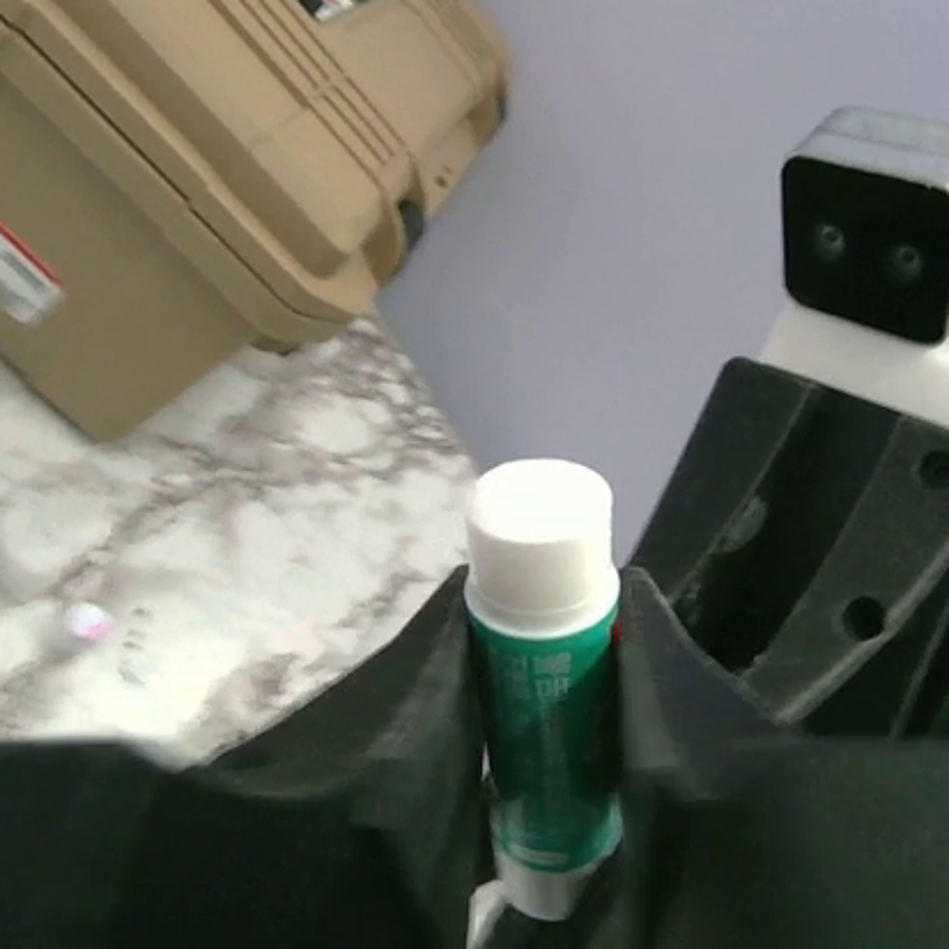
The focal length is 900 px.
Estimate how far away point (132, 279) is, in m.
0.42
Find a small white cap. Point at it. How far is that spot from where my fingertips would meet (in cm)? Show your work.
Where the fingertips would meet: at (552, 587), depth ≈ 14.9 cm
Small white cap: at (543, 571), depth ≈ 10.7 cm
Ahead = object depth − fingertip depth = 10.7 − 14.9 = -4.2 cm
Right of the fingertips ≈ 0.1 cm
Down from the fingertips ≈ -0.7 cm
Total distance = √(ahead² + right² + down²) = √((-4.2)² + 0.1² + (-0.7)²) = 4.3 cm
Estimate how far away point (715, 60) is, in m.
0.70
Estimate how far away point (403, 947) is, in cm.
8.1
